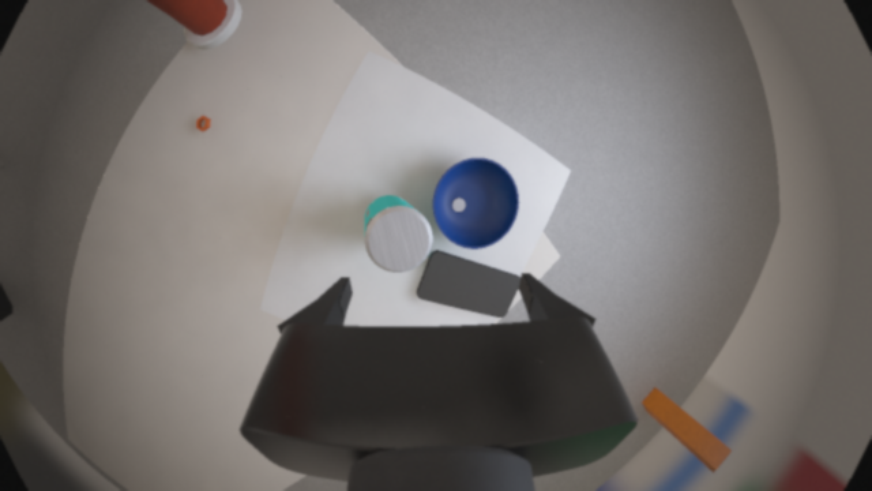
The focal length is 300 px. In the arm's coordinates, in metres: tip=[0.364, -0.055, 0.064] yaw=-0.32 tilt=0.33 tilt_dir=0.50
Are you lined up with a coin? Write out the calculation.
Coin: at (458, 205)
Spot straight below the gripper: (406, 236)
Gap right in the image ≈ 0.089 m
Gap up in the image ≈ 0.011 m
Image right, in the arm's axes = (cos(yaw), sin(yaw)) = (cos(-0.32), sin(-0.32)) = (0.949, -0.315)
Image up, in the arm's axes = (-sin(yaw), cos(yaw)) = (0.315, 0.949)
Move = gap right × image right + gap up × image up = 0.089 × (0.949, -0.315) + 0.011 × (0.315, 0.949) = (0.088, -0.018) m
New position = tip + move = (0.364, -0.055) + (0.088, -0.018) = (0.452, -0.073) m
Distance to move = √(0.088² + (-0.018)²) = 0.090 m
Lined up (within 0.02 m)? 0.090 ≥ 0.02, so no
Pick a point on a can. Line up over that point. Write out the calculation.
Can: at (395, 235)
Spot straight below the gripper: (406, 236)
Gap right in the image ≈ -0.009 m
Gap up in the image ≈ 0.002 m
Image right, in the arm's axes = (cos(yaw), sin(yaw)) = (cos(-0.32), sin(-0.32)) = (0.949, -0.315)
Image up, in the arm's axes = (-sin(yaw), cos(yaw)) = (0.315, 0.949)
Move = gap right × image right + gap up × image up = -0.009 × (0.949, -0.315) + 0.002 × (0.315, 0.949) = (-0.008, 0.005) m
New position = tip + move = (0.364, -0.055) + (-0.008, 0.005) = (0.356, -0.050) m
Distance to move = √((-0.008)² + 0.005²) = 0.009 m
Lined up already (within 0.02 m)? 0.009 < 0.02, so yes
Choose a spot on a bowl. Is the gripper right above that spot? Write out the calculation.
Bowl: at (481, 202)
Spot straight below the gripper: (406, 236)
Gap right in the image ≈ 0.124 m
Gap up in the image ≈ 0.013 m
Image right, in the arm's axes = (cos(yaw), sin(yaw)) = (cos(-0.32), sin(-0.32)) = (0.949, -0.315)
Image up, in the arm's axes = (-sin(yaw), cos(yaw)) = (0.315, 0.949)
Move = gap right × image right + gap up × image up = 0.124 × (0.949, -0.315) + 0.013 × (0.315, 0.949) = (0.122, -0.027) m
New position = tip + move = (0.364, -0.055) + (0.122, -0.027) = (0.486, -0.082) m
Distance to move = √(0.122² + (-0.027)²) = 0.125 m
Lined up (within 0.02 m)? 0.125 ≥ 0.02, so no
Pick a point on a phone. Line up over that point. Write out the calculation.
Phone: at (468, 285)
Spot straight below the gripper: (406, 236)
Gap right in the image ≈ 0.104 m
Gap up in the image ≈ -0.110 m
Image right, in the arm's axes = (cos(yaw), sin(yaw)) = (cos(-0.32), sin(-0.32)) = (0.949, -0.315)
Image up, in the arm's axes = (-sin(yaw), cos(yaw)) = (0.315, 0.949)
Move = gap right × image right + gap up × image up = 0.104 × (0.949, -0.315) + (-0.110) × (0.315, 0.949) = (0.064, -0.137) m
New position = tip + move = (0.364, -0.055) + (0.064, -0.137) = (0.428, -0.192) m
Distance to move = √(0.064² + (-0.137)²) = 0.151 m
Lined up already (within 0.02 m)? 0.151 ≥ 0.02, so no
